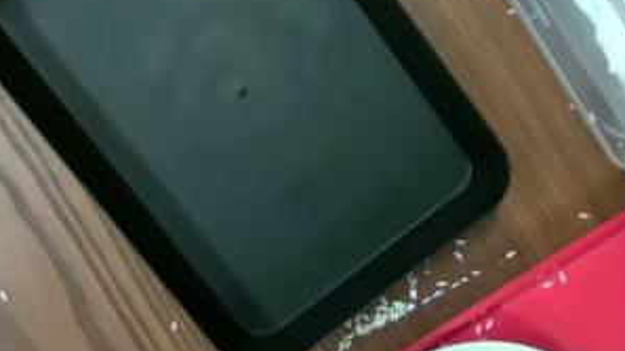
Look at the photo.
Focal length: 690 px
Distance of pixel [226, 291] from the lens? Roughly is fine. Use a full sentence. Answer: The z-distance from the camera to pixel [226, 291] is 41 cm.
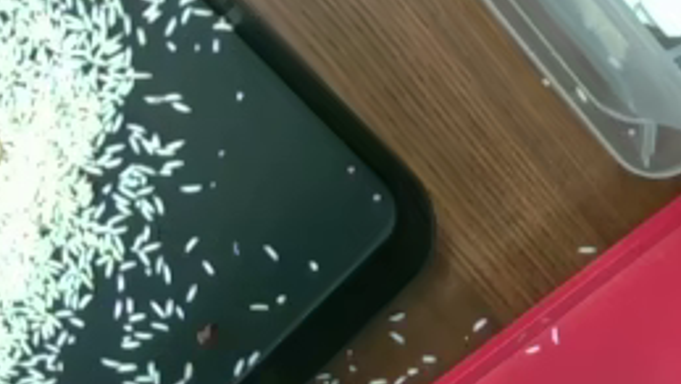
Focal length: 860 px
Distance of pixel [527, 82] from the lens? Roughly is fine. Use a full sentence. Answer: The z-distance from the camera to pixel [527, 82] is 32 cm.
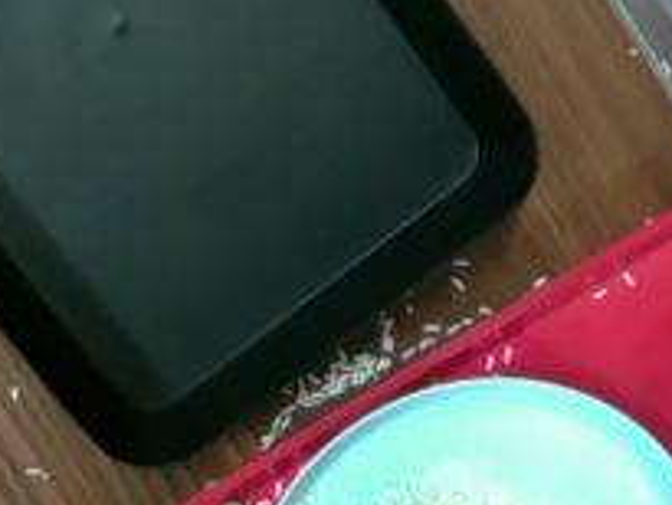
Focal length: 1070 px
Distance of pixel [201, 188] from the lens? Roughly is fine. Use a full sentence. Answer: The z-distance from the camera to pixel [201, 188] is 40 cm.
